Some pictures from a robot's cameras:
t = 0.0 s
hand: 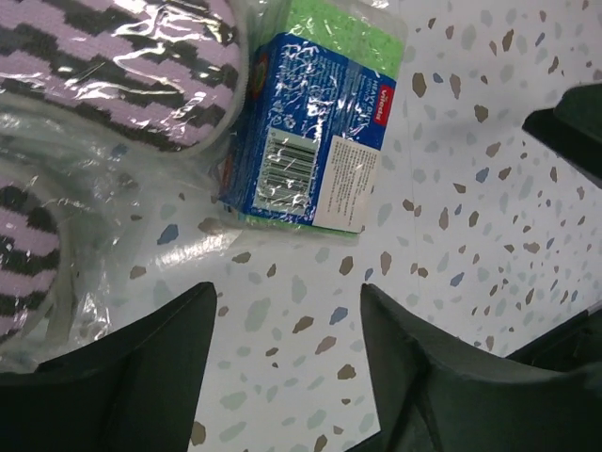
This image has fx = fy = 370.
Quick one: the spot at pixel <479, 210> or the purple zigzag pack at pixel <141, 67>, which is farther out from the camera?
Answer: the spot at pixel <479, 210>
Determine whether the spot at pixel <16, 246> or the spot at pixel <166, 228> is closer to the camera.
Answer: the spot at pixel <16, 246>
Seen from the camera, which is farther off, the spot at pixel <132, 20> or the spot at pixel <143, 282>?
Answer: the spot at pixel <143, 282>
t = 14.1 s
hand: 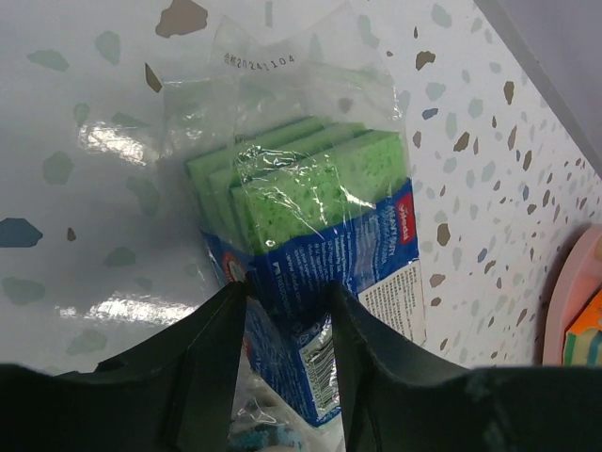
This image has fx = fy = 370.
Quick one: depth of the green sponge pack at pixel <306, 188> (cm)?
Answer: about 13 centimetres
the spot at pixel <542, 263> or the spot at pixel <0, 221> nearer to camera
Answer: the spot at pixel <0, 221>
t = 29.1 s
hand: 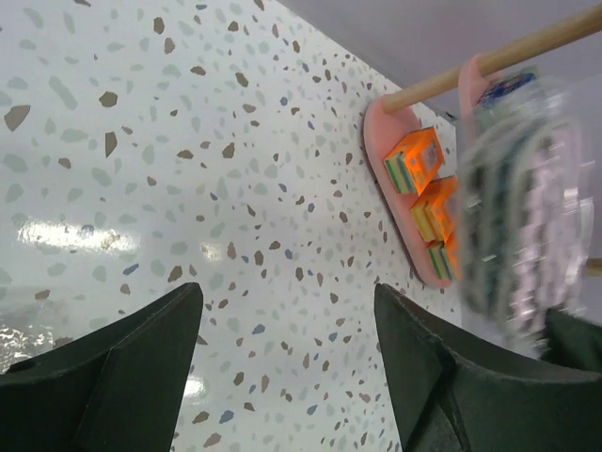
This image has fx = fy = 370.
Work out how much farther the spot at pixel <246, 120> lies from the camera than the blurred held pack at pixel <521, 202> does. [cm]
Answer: about 24 centimetres
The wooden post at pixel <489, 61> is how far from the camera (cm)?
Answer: about 51 centimetres
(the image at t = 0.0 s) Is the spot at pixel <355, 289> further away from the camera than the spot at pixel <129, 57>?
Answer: yes
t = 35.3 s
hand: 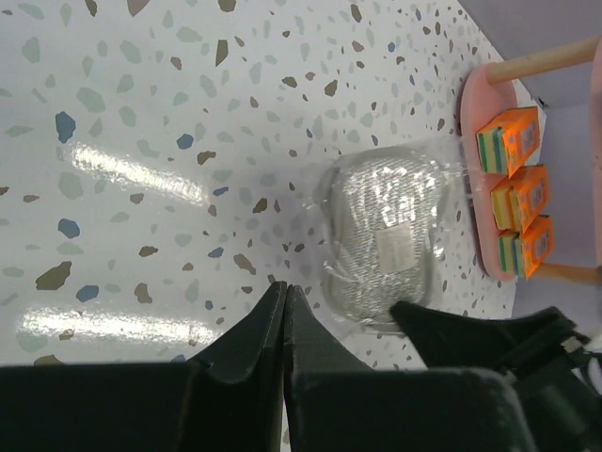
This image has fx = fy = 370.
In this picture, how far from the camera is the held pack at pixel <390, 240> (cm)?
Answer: about 31 centimetres
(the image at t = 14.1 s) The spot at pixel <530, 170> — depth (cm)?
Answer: about 35 centimetres
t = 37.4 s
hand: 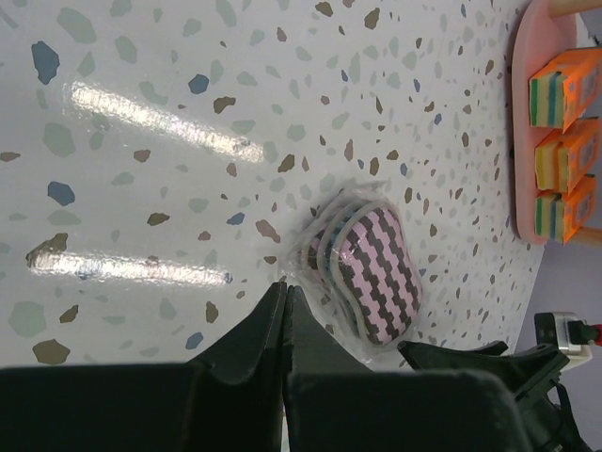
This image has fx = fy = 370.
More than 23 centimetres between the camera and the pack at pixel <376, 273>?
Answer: yes
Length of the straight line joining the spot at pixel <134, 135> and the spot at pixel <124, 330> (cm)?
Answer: about 14 centimetres
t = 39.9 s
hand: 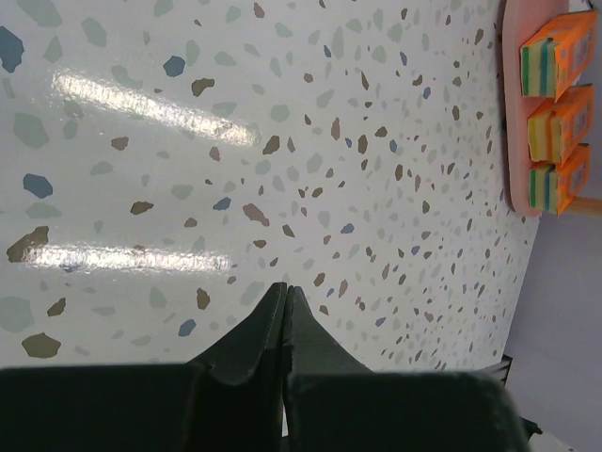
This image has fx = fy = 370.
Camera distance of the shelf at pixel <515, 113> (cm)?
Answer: about 52 centimetres
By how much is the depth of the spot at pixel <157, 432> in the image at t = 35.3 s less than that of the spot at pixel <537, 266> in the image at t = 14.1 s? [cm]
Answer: 38 centimetres
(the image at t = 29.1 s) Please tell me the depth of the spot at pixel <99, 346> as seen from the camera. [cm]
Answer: about 8 centimetres
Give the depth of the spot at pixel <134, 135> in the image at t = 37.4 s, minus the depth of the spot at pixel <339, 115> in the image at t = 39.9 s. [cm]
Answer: -11 centimetres
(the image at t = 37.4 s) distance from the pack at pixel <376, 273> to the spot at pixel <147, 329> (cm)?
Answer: about 19 centimetres
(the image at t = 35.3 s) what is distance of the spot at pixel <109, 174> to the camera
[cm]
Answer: about 28 centimetres
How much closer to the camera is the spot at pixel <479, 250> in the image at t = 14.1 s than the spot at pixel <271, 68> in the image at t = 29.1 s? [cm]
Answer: 19 centimetres
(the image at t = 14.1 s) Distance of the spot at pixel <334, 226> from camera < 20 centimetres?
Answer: yes
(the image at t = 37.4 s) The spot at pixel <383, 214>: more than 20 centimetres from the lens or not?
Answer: yes
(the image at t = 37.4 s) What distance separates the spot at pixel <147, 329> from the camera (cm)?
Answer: about 27 centimetres
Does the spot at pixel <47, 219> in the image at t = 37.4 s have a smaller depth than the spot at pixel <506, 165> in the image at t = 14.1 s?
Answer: yes
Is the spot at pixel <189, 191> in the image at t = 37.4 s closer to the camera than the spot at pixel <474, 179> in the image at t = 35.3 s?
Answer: yes
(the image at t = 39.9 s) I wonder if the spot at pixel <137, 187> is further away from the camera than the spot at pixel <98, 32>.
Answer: yes
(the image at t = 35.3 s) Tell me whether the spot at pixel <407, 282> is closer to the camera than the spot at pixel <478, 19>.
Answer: yes
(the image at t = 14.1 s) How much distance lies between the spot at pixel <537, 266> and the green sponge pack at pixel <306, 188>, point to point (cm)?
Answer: about 39 centimetres
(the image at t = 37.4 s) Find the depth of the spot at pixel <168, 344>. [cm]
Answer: about 28 centimetres
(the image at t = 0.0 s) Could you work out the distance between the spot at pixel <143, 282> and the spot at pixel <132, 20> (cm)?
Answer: about 15 centimetres
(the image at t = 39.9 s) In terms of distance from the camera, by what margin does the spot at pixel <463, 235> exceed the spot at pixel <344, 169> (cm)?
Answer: about 19 centimetres
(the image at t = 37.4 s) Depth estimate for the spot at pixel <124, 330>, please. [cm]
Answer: about 26 centimetres
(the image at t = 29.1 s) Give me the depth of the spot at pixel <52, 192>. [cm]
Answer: about 32 centimetres
